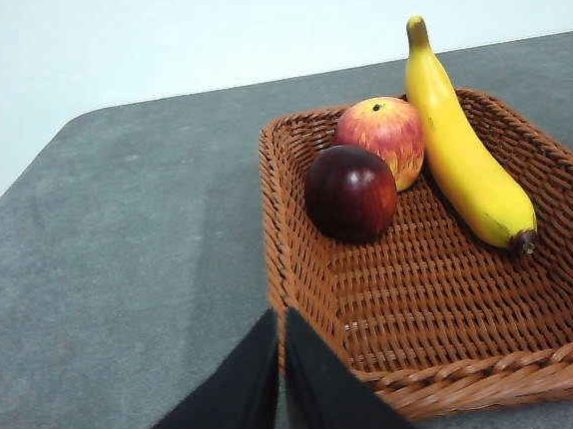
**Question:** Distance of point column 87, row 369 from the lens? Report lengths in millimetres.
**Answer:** 273

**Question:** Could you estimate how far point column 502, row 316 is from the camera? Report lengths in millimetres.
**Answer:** 257

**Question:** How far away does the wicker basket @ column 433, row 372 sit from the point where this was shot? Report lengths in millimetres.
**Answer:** 184

